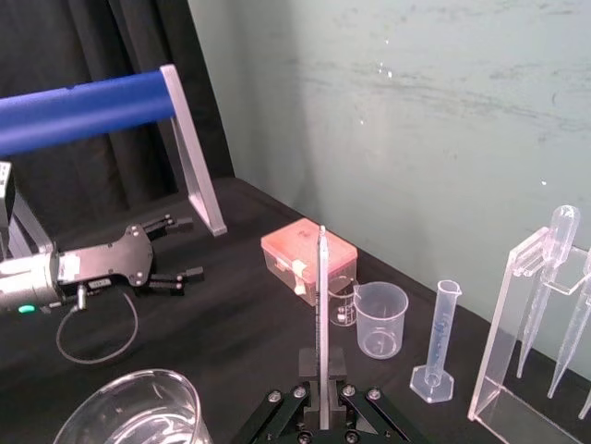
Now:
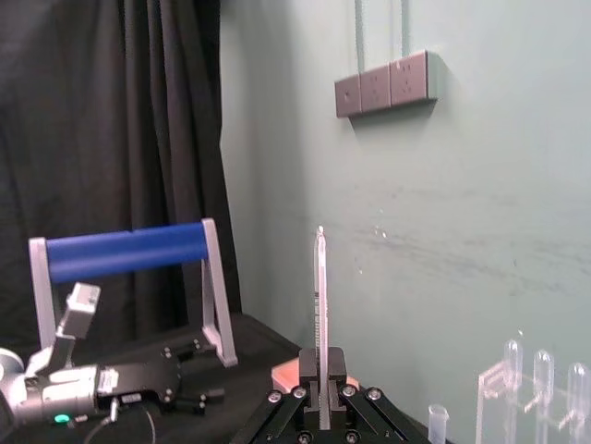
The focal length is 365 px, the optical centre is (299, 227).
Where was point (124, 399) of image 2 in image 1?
[91, 284]
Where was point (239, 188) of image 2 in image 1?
[216, 28]
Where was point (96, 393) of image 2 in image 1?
[56, 282]
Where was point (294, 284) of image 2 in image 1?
[288, 141]
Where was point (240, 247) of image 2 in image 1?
[227, 102]
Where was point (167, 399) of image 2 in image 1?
[139, 282]
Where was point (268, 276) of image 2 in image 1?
[260, 133]
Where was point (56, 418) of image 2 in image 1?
[20, 309]
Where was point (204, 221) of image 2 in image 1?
[163, 69]
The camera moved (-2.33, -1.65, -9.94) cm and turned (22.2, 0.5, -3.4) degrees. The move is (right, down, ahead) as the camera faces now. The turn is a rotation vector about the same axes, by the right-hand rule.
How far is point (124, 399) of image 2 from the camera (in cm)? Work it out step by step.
Same point in image 1: (91, 284)
Lens distortion: small
Corrected for the turn = (91, 284) rotated by (-22.2, -0.5, 3.4) degrees = (48, 432)
Shift in x = 48 - 124 = -76 px
Pixels from centre = 48 - 299 = -251 px
Depth = (focal length * move right - pixels from centre * move ahead) / shift = (365 * (-2.33) - (-251) * (-9.94)) / (-76) = (-850.45 - 2494.94) / (-76) = -3345.39 / (-76) = 44.0 cm
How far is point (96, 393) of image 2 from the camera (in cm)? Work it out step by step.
Same point in image 1: (56, 282)
Lens distortion: small
Corrected for the turn = (56, 282) rotated by (-22.2, -0.5, 3.4) degrees = (9, 427)
Shift in x = 9 - 96 = -87 px
Pixels from centre = 9 - 299 = -290 px
Depth = (focal length * move right - pixels from centre * move ahead) / shift = (365 * (-2.33) - (-290) * (-9.94)) / (-87) = (-850.45 - 2882.6) / (-87) = -3733.05 / (-87) = 42.9 cm
